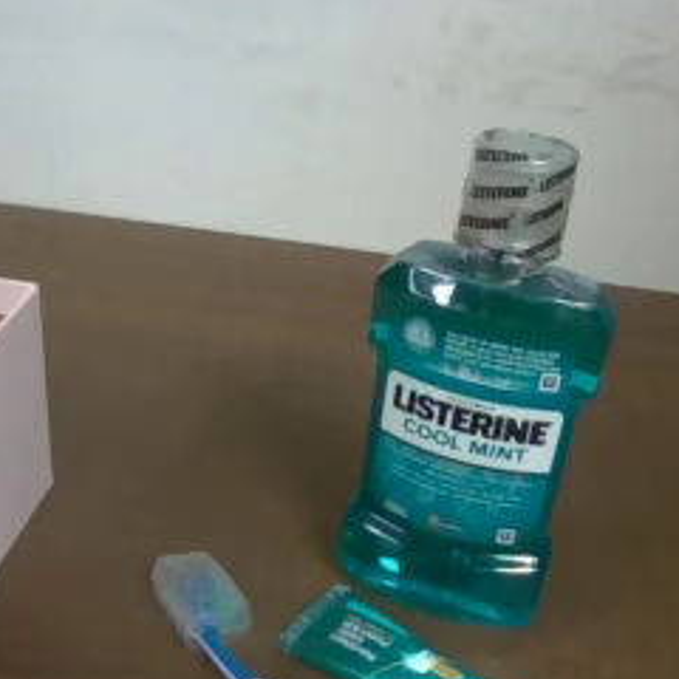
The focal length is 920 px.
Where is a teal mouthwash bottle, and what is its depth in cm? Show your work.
Location: (490, 332)
Endpoints: (372, 344), (589, 398)
Apparent span = sqrt((589 - 372)^2 + (398 - 344)^2) = 224 px
Real span: about 7.1 cm
Distance from the camera = focal length * real span / apparent span = 920 * 7.1 / 224 = 29.2 cm
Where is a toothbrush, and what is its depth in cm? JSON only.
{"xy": [193, 587], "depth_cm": 32.8}
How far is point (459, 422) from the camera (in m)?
0.296
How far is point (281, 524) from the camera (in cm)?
37.7
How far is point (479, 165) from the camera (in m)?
0.266
